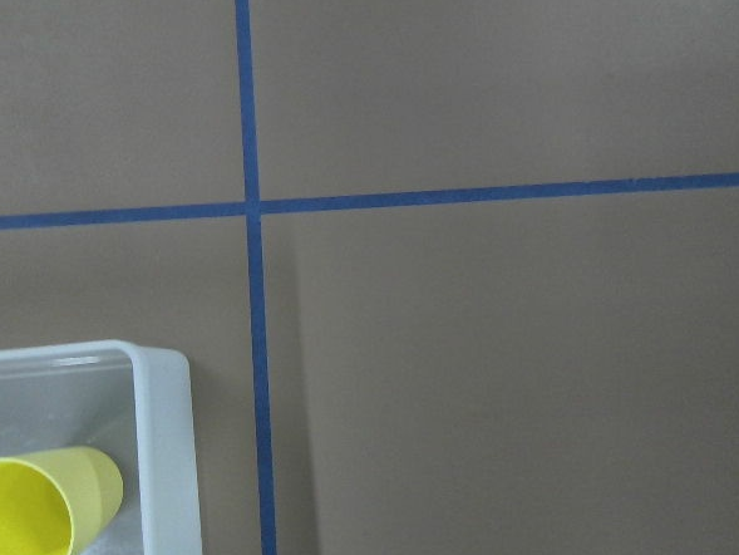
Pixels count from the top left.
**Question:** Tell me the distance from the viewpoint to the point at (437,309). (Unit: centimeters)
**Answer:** 39.6 centimeters

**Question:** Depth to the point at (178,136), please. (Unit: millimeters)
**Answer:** 407 millimeters

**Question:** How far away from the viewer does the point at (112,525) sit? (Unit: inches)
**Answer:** 15.1 inches

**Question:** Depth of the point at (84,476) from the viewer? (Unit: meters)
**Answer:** 0.334 meters

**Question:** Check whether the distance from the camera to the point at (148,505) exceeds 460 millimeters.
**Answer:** no

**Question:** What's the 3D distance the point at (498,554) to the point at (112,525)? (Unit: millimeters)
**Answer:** 254 millimeters

